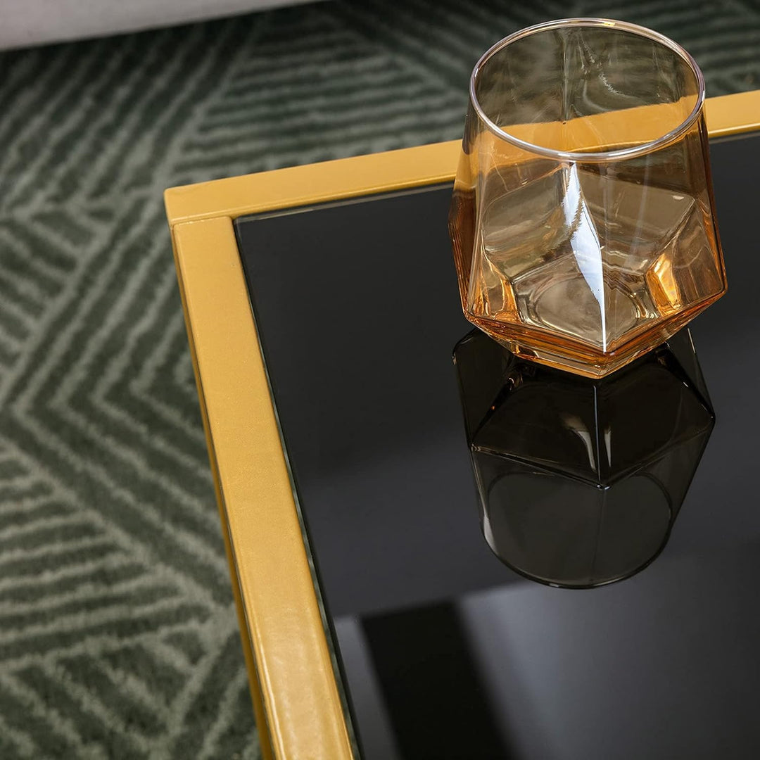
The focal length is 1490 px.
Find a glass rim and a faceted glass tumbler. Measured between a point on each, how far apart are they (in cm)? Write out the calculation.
Glass rim: pixel (590, 154), depth ≈ 43.0 cm
Faceted glass tumbler: pixel (586, 195), depth ≈ 45.9 cm
Difference in the image plane ≈ 0.9 cm
Depth difference = 45.9 - 43.0 = 2.9 cm
Distance = sqrt(difference in the image plane^2 + depth difference^2) = sqrt(0.9^2 + 2.9^2) = 3.0 cm
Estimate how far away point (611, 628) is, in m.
0.45
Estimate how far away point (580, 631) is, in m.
0.45
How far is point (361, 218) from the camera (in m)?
0.58
